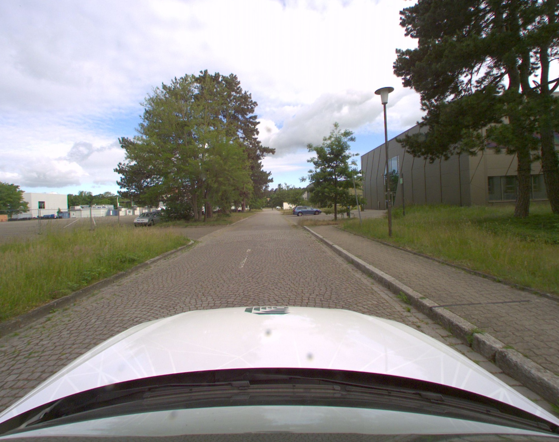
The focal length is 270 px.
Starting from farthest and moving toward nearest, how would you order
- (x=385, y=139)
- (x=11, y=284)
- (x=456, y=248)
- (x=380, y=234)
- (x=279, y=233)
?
1. (x=279, y=233)
2. (x=380, y=234)
3. (x=385, y=139)
4. (x=456, y=248)
5. (x=11, y=284)

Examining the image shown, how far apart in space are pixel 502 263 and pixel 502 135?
16.5 ft

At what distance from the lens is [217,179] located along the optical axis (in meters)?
23.2

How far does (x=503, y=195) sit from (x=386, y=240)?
21.4m

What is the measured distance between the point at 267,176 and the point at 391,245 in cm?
5073

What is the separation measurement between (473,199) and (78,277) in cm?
2793

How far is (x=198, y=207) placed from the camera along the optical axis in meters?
28.1

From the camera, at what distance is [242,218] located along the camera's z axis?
3558cm

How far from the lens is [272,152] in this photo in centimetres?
3708

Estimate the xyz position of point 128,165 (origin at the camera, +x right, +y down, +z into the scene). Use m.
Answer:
(-14.78, -5.38, 24.97)

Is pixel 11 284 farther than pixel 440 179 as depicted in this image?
No

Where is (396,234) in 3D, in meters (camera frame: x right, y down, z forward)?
(4.14, 0.47, 9.90)

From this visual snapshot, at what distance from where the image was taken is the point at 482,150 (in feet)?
30.6

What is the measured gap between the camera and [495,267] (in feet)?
16.9

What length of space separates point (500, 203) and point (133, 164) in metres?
35.3

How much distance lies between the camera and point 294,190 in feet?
173

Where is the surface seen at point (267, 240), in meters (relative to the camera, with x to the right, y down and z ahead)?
(-0.60, 0.87, 12.18)

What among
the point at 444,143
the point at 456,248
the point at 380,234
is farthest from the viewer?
the point at 444,143

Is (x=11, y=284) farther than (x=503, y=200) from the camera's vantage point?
No

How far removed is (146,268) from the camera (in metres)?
7.80

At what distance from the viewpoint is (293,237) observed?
1348 cm

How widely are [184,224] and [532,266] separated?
76.1ft

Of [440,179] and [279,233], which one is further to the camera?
[440,179]
